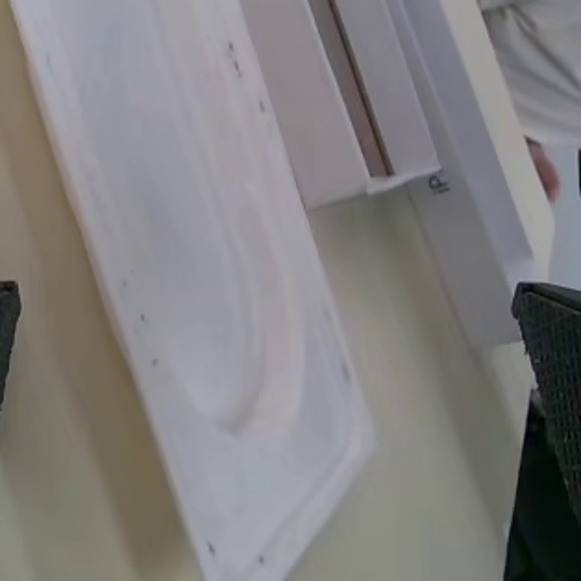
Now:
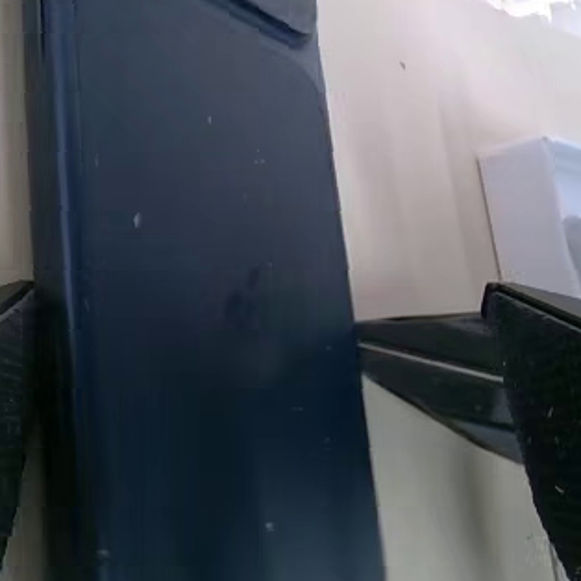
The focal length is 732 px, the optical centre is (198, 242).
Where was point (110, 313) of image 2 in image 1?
out of view
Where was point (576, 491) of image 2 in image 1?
on the gripper
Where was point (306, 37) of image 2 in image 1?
out of view
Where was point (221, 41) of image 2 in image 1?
out of view
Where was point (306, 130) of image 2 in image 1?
out of view
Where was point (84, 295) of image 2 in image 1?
out of view
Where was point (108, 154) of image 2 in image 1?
out of view
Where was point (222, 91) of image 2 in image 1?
out of view
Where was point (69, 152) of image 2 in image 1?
out of view
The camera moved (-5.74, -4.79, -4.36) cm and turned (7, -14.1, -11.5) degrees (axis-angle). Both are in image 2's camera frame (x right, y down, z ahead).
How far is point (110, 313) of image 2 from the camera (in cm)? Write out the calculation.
In image 1: out of view, so can't triangulate
Depth ≈ 9.8 cm
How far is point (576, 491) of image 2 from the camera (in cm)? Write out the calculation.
In image 1: it moves with the camera, so can't triangulate
Depth ≈ 7.8 cm
